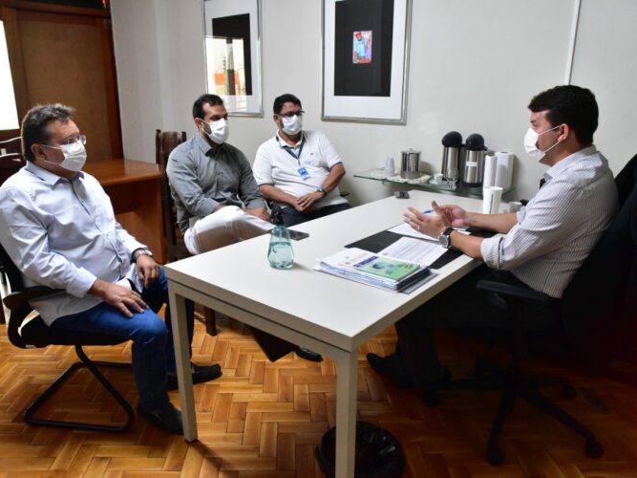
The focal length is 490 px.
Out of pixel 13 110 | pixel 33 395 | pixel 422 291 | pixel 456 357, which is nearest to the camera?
pixel 422 291

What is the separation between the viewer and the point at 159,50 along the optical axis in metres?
4.41

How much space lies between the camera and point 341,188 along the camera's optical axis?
3.61m

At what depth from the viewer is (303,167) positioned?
323 cm

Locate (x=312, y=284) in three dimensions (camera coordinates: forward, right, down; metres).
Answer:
(1.50, -0.02, 0.14)

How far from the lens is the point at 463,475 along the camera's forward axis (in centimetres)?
176

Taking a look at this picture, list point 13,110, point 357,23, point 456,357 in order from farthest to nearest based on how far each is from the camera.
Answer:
point 13,110 > point 357,23 > point 456,357

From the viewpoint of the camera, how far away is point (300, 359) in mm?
2477

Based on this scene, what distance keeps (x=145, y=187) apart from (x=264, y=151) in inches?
38.9

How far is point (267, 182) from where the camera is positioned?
3.24 meters

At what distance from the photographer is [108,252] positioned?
1970mm

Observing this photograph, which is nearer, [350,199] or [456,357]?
[456,357]

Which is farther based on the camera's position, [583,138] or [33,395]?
[33,395]

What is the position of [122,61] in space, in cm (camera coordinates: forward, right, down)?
(483, -195, -177)

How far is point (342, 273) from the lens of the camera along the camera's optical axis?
1.56 meters

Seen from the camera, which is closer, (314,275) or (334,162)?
(314,275)

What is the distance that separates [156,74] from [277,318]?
3.84m

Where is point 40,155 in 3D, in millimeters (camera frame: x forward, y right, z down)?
(1845, -1064, -320)

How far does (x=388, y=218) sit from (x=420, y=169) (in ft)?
3.29

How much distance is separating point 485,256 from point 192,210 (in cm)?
162

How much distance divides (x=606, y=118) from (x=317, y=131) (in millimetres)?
1754

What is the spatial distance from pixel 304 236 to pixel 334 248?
17 centimetres

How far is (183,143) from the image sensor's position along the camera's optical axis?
2.78m
